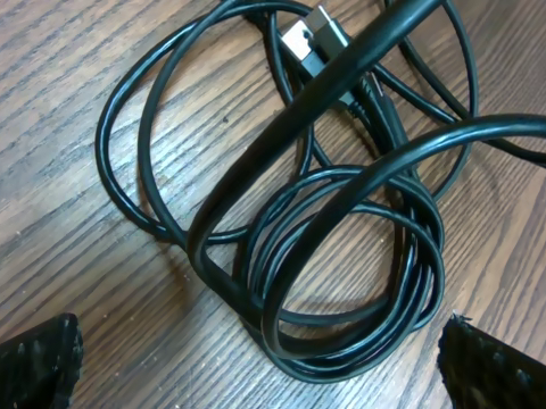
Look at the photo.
Input: What is the current distance between the fingertips and the silver-tipped plug at (302, 40)?
Output: 4.8 inches
